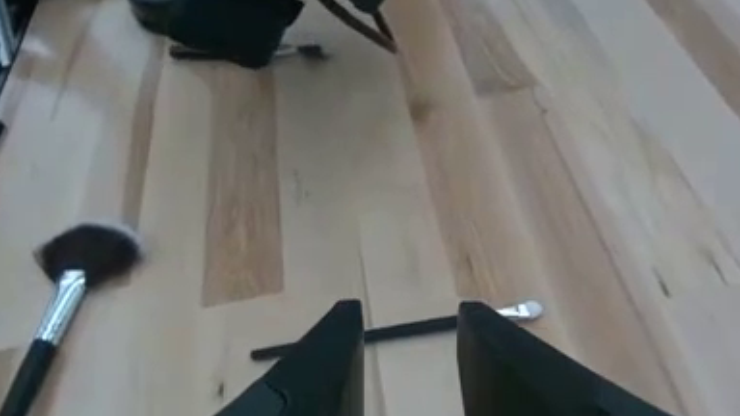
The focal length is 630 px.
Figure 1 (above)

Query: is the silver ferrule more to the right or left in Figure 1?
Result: Left
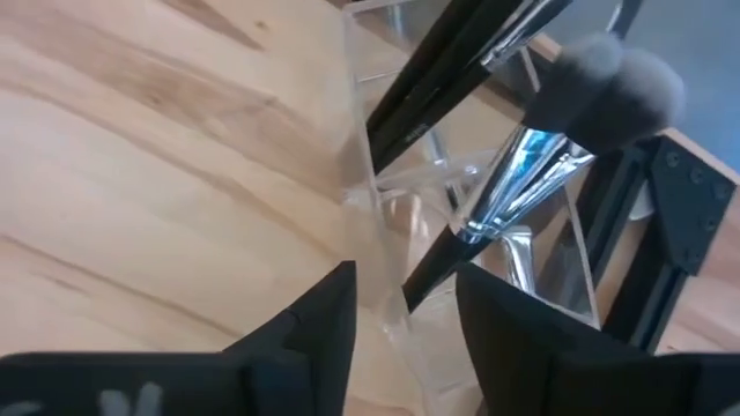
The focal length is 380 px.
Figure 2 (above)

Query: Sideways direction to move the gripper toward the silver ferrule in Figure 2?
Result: Right
